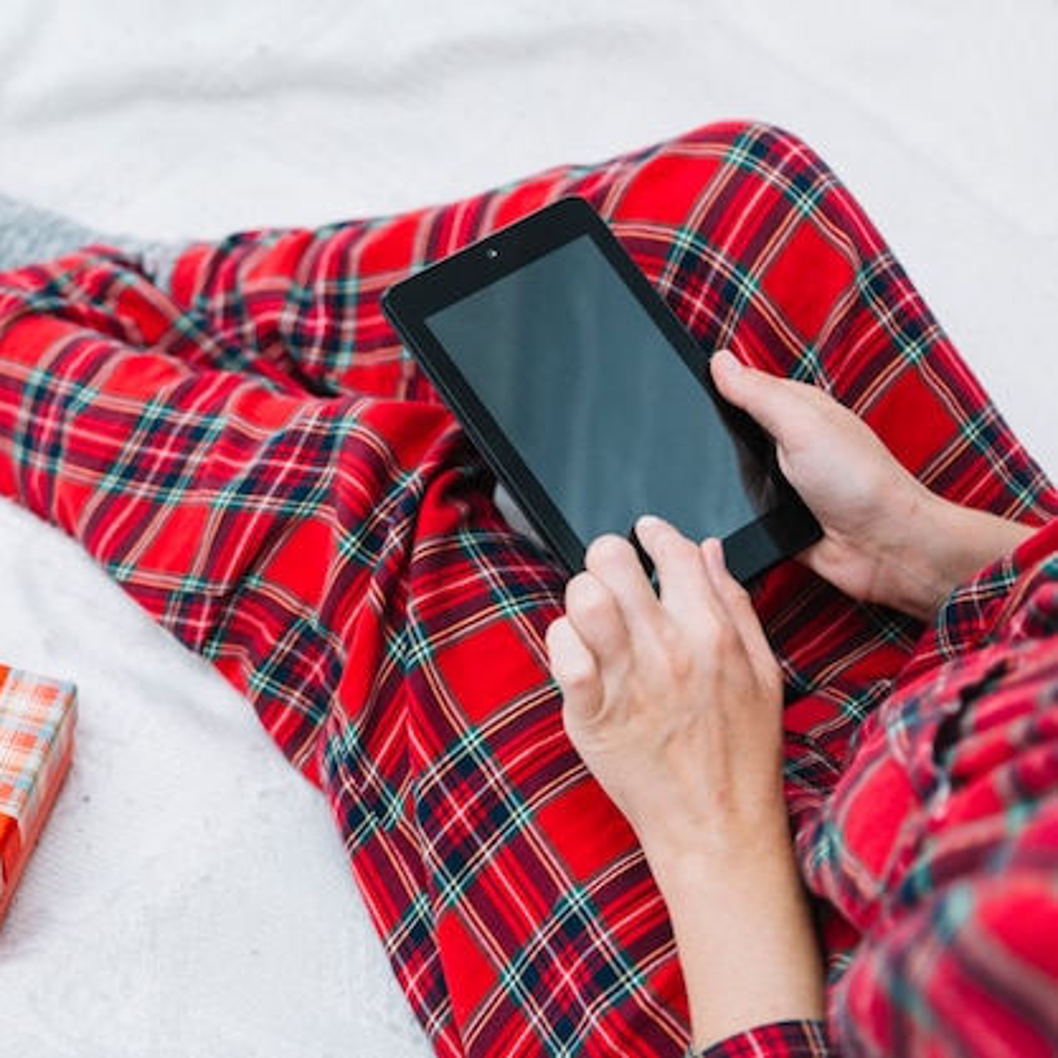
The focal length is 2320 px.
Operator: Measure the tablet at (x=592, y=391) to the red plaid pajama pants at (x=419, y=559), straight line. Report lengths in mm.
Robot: roughly 119 mm
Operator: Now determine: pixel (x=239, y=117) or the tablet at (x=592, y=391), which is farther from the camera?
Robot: pixel (x=239, y=117)
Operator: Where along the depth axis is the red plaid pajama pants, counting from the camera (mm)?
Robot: roughly 1153 mm
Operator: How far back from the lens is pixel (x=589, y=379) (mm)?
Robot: roughly 1145 mm
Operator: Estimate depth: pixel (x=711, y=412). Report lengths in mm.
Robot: roughly 1145 mm
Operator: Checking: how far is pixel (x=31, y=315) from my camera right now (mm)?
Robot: roughly 1355 mm
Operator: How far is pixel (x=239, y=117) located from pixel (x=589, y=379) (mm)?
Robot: roughly 572 mm
